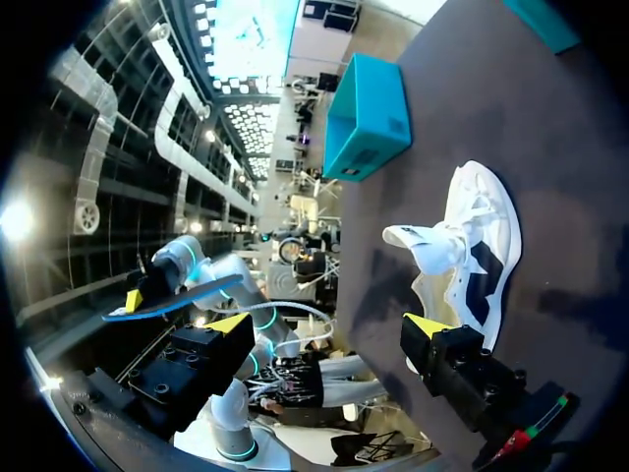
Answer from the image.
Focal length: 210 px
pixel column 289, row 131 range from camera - 615 cm
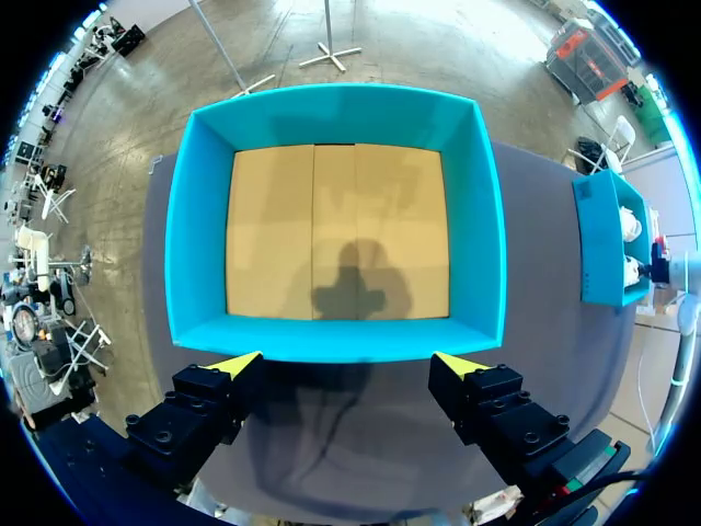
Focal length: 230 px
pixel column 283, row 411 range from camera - 34 cm
